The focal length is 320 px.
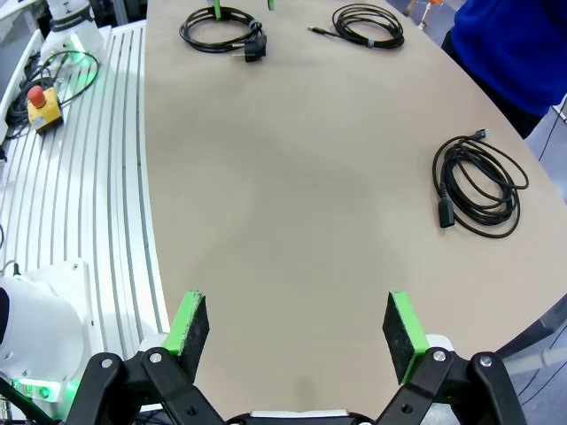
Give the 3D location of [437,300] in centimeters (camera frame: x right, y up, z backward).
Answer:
(15.8, -8.2, -29.9)

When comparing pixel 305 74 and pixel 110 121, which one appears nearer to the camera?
pixel 305 74

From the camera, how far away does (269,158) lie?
372 millimetres

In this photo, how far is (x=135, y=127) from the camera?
1.912ft

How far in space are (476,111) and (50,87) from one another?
966mm

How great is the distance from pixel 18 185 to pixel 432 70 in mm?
864

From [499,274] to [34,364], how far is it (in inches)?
22.40

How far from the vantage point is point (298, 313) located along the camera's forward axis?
287 millimetres

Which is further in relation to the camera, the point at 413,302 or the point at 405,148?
the point at 405,148

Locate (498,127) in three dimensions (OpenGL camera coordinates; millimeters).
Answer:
(367, 160, -449)

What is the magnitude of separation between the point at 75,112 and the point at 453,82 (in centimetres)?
80.7

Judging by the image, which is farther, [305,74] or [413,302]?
[305,74]

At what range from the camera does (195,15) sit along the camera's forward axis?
52.7 centimetres

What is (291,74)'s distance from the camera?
45.8cm

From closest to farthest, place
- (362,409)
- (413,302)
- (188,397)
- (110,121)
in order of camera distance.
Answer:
(188,397), (362,409), (413,302), (110,121)

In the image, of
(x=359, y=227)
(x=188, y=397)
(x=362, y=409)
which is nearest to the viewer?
(x=188, y=397)

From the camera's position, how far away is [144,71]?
450mm

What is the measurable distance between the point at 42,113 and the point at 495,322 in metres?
0.878

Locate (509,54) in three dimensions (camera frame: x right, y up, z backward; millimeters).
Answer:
(538, 399, -553)

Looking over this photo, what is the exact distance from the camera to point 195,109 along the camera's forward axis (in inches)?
16.03

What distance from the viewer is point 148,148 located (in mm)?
369

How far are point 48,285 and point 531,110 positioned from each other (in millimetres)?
1110

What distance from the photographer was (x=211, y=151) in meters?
0.372
